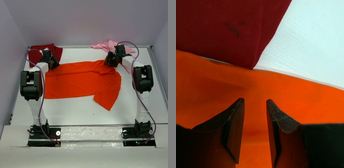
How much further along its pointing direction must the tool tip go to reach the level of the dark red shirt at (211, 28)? 46 millimetres
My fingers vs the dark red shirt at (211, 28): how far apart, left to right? Left: 43 millimetres
